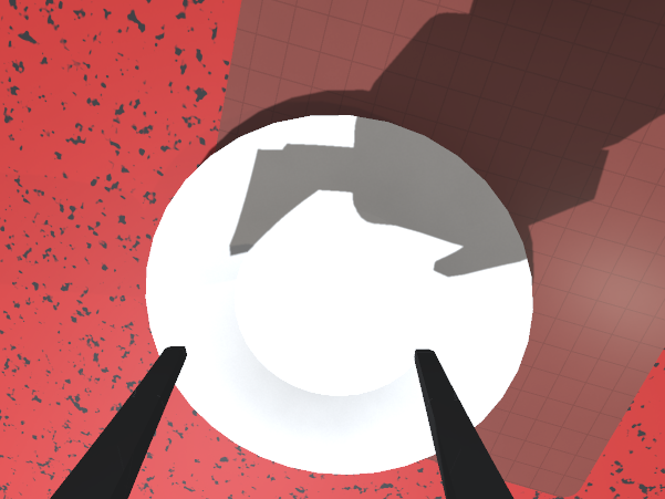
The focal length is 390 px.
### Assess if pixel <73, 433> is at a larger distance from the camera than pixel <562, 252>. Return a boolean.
True

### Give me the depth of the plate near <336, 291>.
The plate near <336, 291> sits about 0.174 meters away.

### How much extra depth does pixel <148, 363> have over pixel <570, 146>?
It's 0.044 meters deeper.

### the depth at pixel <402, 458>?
The depth is 0.181 meters.

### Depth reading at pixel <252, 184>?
0.156 meters, roughly.

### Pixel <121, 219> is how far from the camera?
About 0.179 meters from the camera.

